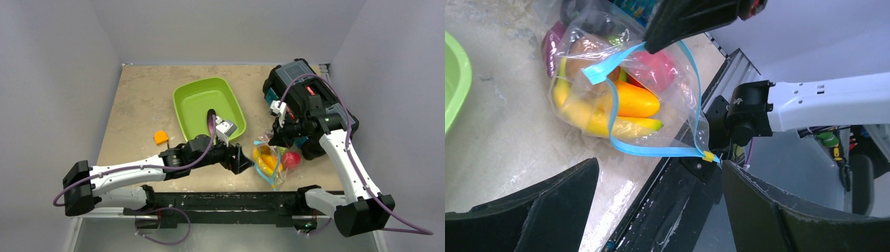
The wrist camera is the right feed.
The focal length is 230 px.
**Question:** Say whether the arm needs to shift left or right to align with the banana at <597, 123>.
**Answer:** Left

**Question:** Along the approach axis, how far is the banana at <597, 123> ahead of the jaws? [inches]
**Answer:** Approximately 4.2 in

